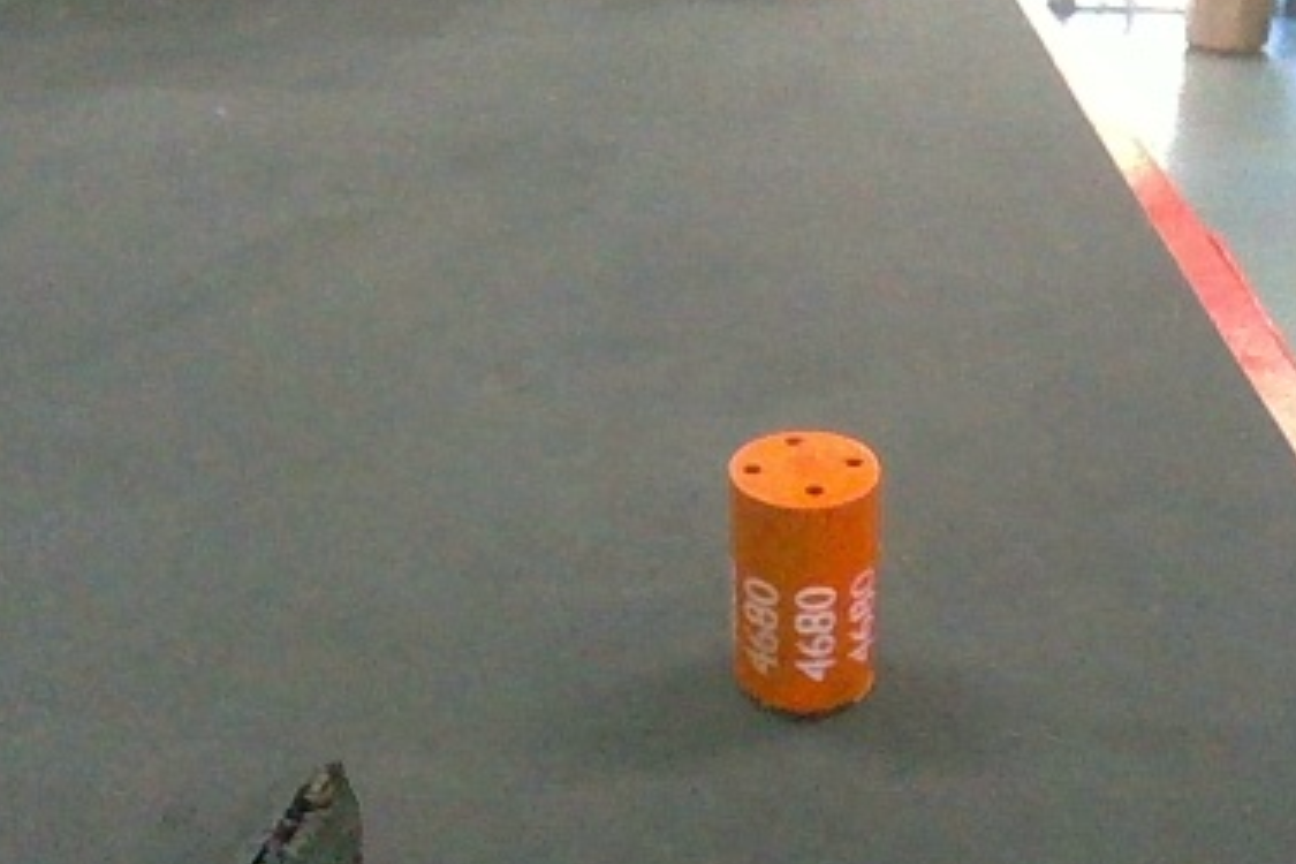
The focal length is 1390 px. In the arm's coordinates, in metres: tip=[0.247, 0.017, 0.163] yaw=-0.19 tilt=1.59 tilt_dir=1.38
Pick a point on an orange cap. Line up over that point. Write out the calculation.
Orange cap: at (803, 571)
Going straight down, the gripper lands: below the picture
Gap right in the picture ≈ -0.008 m
Gap up in the picture ≈ 0.268 m
Picture right, in the arm's axes = (cos(yaw), sin(yaw)) = (cos(-0.19), sin(-0.19)) = (0.982, -0.189)
Picture up, in the arm's axes = (-sin(yaw), cos(yaw)) = (0.189, 0.982)
Move = gap right × picture right + gap up × picture up = -0.008 × (0.982, -0.189) + 0.268 × (0.189, 0.982) = (0.043, 0.265) m
Goal = tip + move = (0.247, 0.017) + (0.043, 0.265) = (0.290, 0.282) m
Length of the move = √(0.043² + 0.265²) = 0.268 m
Lined up before moving (within 0.02 m)? 0.268 ≥ 0.02, so no
